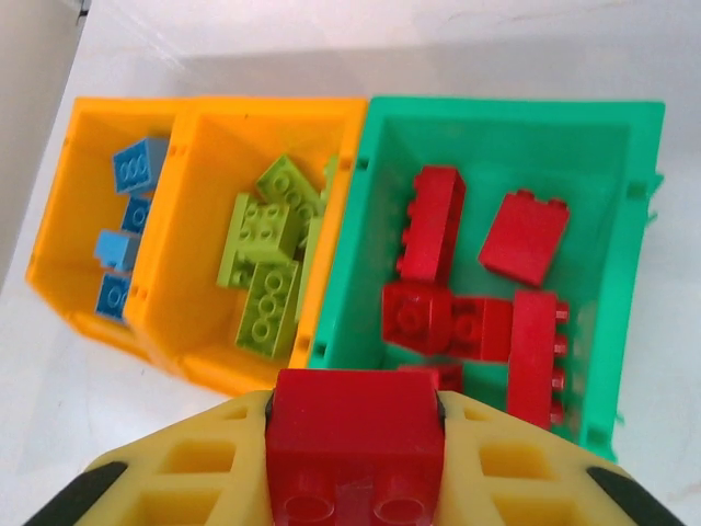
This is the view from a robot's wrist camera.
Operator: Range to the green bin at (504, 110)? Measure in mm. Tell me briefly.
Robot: 180 millimeters from the camera.
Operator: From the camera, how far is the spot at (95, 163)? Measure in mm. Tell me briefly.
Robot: Looks like 326 millimeters.
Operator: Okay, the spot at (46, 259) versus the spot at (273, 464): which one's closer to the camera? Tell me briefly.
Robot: The spot at (273, 464) sits closer.
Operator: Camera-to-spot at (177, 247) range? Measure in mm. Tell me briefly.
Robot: Roughly 260 millimeters.
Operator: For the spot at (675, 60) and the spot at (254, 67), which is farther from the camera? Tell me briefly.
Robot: That's the spot at (254, 67).
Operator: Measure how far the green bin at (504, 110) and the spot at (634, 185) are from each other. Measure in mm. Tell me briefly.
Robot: Somewhere around 58 millimeters.
